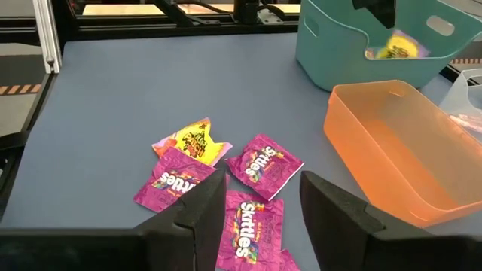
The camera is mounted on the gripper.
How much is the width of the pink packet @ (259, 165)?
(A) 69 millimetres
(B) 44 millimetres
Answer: A
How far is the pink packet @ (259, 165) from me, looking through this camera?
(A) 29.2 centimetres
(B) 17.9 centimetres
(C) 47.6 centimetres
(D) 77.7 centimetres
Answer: A
